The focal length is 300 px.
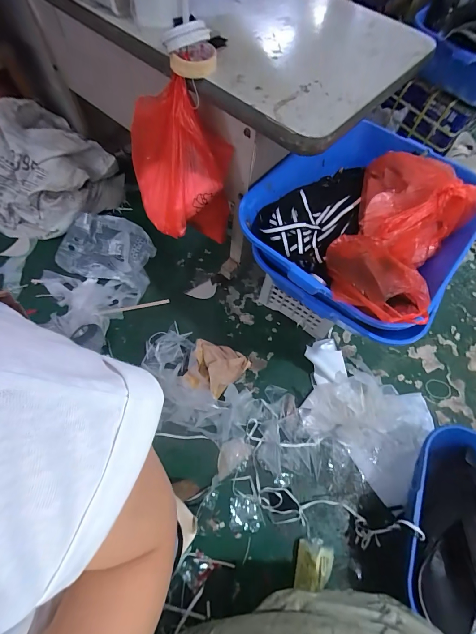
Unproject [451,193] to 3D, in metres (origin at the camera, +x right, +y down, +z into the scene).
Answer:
(0.474, -0.275, 0.676)

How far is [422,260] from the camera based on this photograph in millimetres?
785

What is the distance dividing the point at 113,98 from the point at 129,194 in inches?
19.42

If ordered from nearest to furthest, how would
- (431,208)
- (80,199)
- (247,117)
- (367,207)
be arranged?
1. (247,117)
2. (431,208)
3. (367,207)
4. (80,199)

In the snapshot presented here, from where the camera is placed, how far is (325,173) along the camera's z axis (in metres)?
0.98

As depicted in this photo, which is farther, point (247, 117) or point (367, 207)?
point (367, 207)

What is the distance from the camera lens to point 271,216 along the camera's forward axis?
76.5 centimetres

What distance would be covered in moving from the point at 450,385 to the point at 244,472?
78.9cm

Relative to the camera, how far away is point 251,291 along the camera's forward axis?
4.012 feet

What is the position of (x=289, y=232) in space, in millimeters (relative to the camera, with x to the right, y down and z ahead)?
(127, -209, 751)

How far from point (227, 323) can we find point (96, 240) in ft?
1.98

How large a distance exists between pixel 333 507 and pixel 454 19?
1.73 m

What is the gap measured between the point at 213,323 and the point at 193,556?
715mm

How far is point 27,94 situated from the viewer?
0.98 metres

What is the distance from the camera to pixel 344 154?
3.132 feet

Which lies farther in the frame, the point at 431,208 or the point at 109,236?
the point at 109,236

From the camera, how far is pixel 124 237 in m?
1.18

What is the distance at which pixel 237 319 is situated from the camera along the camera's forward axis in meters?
1.17

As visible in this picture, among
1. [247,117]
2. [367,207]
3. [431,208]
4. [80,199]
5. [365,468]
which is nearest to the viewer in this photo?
[247,117]

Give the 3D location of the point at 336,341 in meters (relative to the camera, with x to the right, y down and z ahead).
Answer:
(0.380, 0.094, 1.173)

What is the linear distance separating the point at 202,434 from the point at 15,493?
36.16 inches

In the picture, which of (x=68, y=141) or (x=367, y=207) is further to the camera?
(x=68, y=141)

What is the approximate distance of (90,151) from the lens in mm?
1104
